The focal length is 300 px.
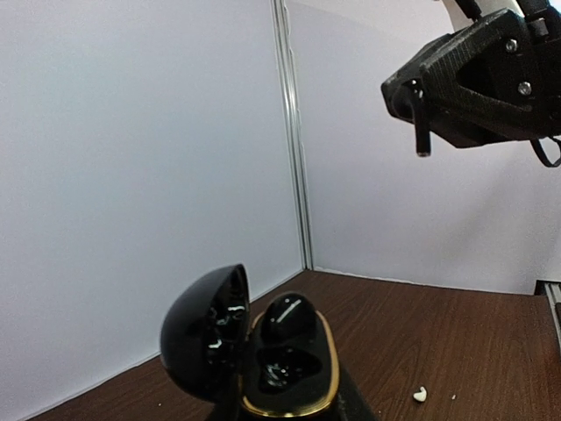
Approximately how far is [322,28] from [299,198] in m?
0.544

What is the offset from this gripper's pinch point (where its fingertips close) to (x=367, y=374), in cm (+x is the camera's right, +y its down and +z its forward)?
(12.8, 19.8, 32.8)

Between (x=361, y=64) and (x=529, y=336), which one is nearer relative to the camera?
(x=529, y=336)

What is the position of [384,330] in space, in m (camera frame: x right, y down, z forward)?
(0.192, 0.221, 0.542)

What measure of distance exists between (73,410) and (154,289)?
0.977 ft

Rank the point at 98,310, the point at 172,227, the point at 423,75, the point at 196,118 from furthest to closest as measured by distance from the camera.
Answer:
the point at 196,118
the point at 172,227
the point at 98,310
the point at 423,75

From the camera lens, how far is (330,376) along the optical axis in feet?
0.211

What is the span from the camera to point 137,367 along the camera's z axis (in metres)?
0.481

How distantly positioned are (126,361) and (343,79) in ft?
2.917

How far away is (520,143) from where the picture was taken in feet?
1.743

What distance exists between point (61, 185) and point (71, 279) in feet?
0.544

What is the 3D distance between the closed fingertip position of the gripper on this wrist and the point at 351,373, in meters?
0.408

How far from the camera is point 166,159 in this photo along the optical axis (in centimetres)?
57.8

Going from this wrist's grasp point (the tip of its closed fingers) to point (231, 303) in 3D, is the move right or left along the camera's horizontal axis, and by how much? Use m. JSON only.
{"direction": "left", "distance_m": 0.017}

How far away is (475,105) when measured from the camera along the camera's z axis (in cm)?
9.2

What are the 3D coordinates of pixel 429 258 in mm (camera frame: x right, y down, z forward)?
(385, 106, 741)

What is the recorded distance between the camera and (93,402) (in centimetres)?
36.9

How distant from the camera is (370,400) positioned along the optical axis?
366 mm

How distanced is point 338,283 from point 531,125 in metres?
0.728

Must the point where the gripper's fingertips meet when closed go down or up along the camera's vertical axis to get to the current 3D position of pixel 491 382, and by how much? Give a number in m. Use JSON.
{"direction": "down", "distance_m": 0.198}

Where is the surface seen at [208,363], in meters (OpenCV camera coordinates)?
(-0.019, 0.034, 0.063)

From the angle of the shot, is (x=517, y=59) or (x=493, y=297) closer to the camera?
(x=517, y=59)

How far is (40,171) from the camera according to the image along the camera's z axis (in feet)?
1.228

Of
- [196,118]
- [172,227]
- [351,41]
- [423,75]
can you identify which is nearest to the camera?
[423,75]

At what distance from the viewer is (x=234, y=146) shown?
2.379ft

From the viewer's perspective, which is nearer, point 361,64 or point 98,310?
point 98,310

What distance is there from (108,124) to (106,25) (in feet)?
0.700
